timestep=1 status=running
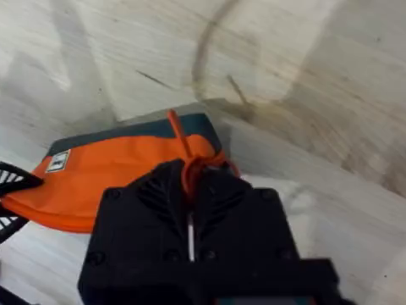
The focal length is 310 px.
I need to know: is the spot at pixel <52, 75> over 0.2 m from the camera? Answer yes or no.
yes
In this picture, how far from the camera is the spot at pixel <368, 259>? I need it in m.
0.296
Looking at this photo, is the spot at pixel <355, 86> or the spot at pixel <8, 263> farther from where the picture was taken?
spot at pixel <8, 263>
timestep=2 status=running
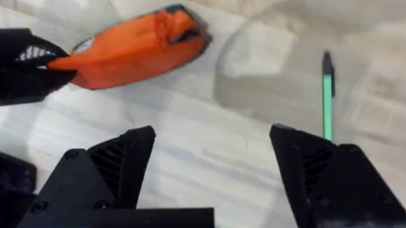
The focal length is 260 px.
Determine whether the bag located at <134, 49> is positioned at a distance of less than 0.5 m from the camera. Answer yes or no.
yes
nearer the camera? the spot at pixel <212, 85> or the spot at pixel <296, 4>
spot at pixel <296, 4>
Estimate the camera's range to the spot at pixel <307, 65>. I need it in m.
0.364
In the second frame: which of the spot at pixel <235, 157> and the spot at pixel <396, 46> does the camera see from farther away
spot at pixel <235, 157>
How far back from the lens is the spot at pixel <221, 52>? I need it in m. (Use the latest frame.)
0.384
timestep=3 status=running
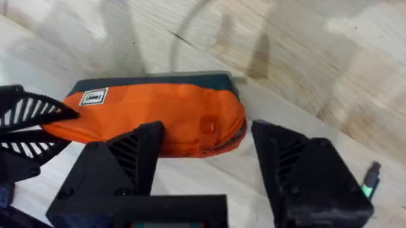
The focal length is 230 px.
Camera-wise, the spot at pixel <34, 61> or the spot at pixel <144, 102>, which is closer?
spot at pixel <144, 102>
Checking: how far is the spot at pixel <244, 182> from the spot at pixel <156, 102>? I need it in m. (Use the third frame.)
0.183
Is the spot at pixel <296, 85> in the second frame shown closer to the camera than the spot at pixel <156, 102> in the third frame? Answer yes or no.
no
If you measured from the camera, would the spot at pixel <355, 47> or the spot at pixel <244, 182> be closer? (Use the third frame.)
spot at pixel <355, 47>
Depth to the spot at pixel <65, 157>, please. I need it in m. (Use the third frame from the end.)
0.285
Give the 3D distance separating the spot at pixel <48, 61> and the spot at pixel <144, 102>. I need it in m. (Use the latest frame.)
0.171
